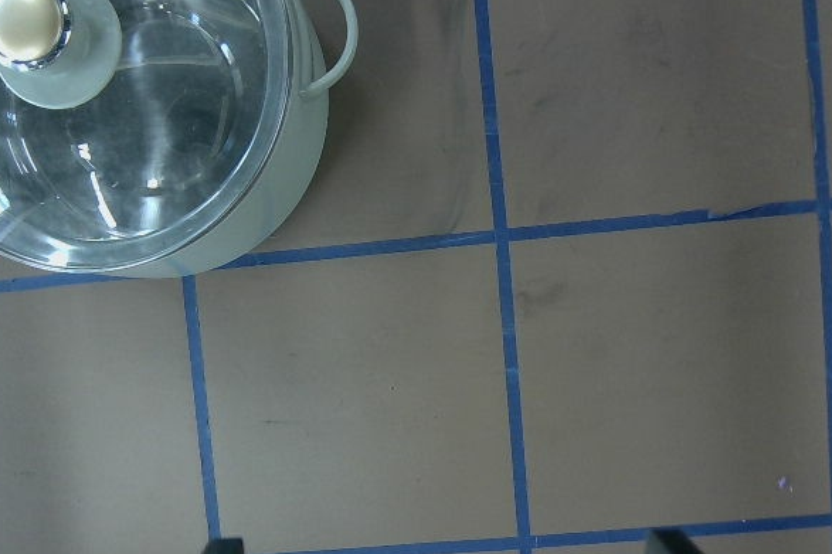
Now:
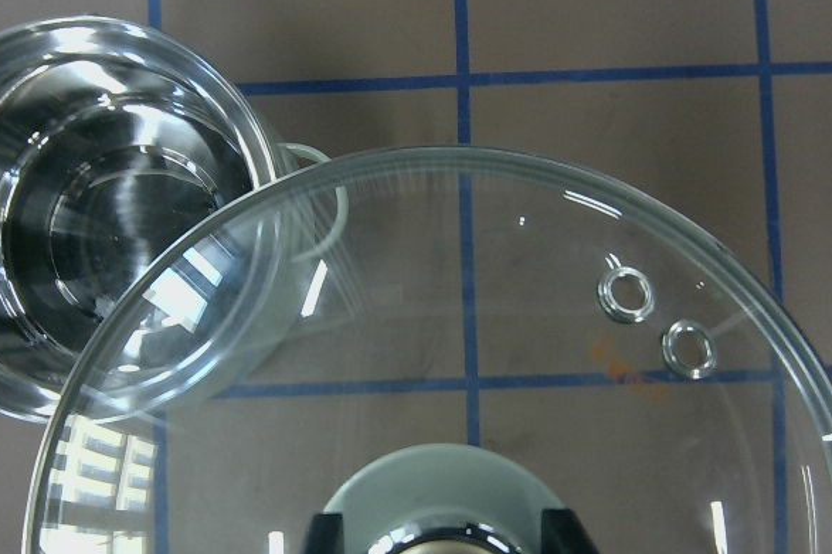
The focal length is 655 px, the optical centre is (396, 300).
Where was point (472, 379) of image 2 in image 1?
[501, 231]
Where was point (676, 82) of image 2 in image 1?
out of view
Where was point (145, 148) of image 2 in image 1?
[149, 4]
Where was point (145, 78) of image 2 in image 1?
out of view
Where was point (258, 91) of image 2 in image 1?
out of view
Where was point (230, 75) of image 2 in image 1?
out of view
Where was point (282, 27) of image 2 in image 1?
out of view
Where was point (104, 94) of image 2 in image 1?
out of view
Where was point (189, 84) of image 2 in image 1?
out of view
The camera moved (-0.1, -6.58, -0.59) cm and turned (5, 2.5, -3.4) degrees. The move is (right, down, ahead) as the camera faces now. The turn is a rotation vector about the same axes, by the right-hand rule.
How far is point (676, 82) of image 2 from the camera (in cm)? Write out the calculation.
In image 1: out of view, so can't triangulate
Depth ≈ 50.7 cm
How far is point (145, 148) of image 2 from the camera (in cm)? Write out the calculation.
In image 1: (149, 4)
Lens distortion: small
Without the rotation = (149, 4) rotated by (-5, -2.5, 3.4) degrees = (141, 52)
Disparity in y = 52 - 148 = -96 px
Pixels from centre = 52 - 300 = -248 px
Depth = (focal length * move down - pixels from centre * move ahead) / disparity = (655 * (-6.58) - (-248) * (-0.59)) / (-96) = (-4309.9 - 146.32) / (-96) = -4456.22 / (-96) = 46.4 cm
